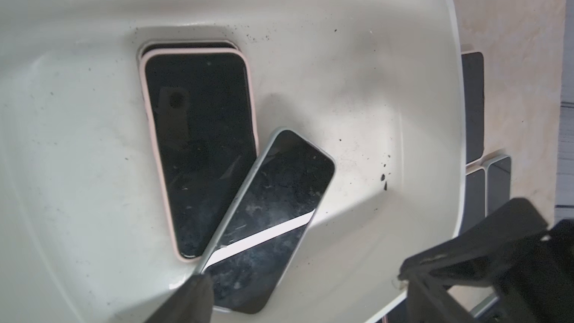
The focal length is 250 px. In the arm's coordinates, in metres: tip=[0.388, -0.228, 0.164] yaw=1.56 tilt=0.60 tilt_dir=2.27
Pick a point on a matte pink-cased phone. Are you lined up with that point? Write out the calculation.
Matte pink-cased phone: at (181, 51)
Going straight down, the gripper lands at: (228, 186)
Offset right in the image ≈ -0.033 m
Offset up in the image ≈ 0.102 m
Image right, in the arm's axes = (cos(yaw), sin(yaw)) = (cos(1.56), sin(1.56)) = (0.011, 1.000)
Image up, in the arm's axes = (-sin(yaw), cos(yaw)) = (-1.000, 0.011)
Move = offset right × image right + offset up × image up = -0.033 × (0.011, 1.000) + 0.102 × (-1.000, 0.011) = (-0.102, -0.032) m
Goal = tip + move = (0.388, -0.228) + (-0.102, -0.032) = (0.286, -0.260) m
Length of the move = √((-0.102)² + (-0.032)²) = 0.107 m
Lined up (within 0.02 m)? 0.107 ≥ 0.02, so no
